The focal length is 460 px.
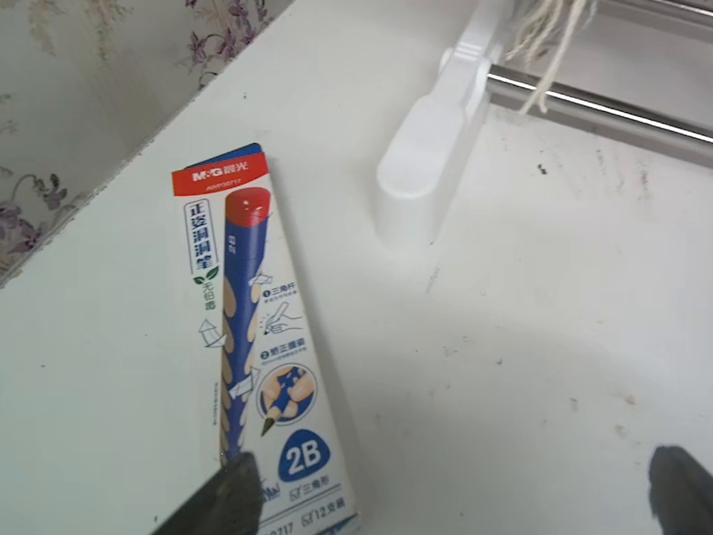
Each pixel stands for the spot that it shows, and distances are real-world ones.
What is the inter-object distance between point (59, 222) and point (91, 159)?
0.042 metres

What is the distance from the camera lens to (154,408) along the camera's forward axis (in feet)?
0.714

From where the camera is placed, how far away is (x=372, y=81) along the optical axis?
1.042 feet

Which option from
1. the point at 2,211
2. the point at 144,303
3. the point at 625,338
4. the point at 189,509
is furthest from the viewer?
the point at 2,211

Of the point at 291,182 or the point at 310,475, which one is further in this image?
the point at 291,182

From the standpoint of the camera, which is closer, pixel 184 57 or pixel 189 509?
pixel 189 509

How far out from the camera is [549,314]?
0.218m

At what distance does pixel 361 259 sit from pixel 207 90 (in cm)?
16.5

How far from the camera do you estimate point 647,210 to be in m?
0.243

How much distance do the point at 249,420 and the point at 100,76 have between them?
247 mm

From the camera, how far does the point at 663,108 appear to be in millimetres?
284

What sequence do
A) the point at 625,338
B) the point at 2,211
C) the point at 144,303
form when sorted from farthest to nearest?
1. the point at 2,211
2. the point at 144,303
3. the point at 625,338

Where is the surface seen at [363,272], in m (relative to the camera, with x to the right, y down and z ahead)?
(0.006, 0.002, 0.241)

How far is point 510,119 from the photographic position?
0.289 meters

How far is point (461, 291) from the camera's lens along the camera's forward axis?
23.0cm

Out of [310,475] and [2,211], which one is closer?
[310,475]

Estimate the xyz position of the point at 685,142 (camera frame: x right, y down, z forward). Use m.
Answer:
(0.193, -0.068, 0.228)

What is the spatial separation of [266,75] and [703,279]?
0.304 metres

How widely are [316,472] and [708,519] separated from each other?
0.139 m

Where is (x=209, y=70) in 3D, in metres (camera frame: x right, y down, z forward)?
(-0.118, -0.156, 0.404)

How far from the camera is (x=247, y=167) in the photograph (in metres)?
0.264

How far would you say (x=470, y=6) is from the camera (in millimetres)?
367

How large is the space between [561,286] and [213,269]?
0.561 ft
